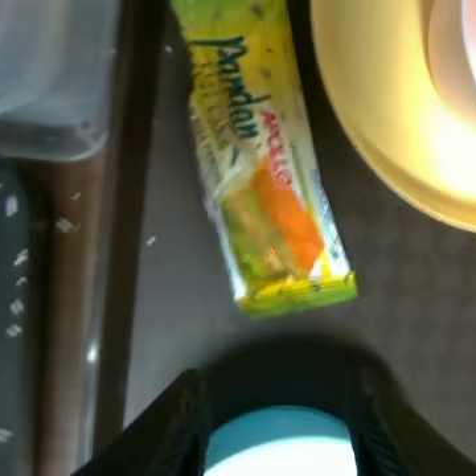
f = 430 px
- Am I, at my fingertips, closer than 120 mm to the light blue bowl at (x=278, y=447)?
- Yes.
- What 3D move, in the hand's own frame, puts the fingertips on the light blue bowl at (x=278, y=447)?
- Right: 2 mm, down: 64 mm and forward: 35 mm.
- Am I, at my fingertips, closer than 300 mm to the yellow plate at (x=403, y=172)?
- Yes.
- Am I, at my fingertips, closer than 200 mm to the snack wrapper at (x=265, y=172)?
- Yes.
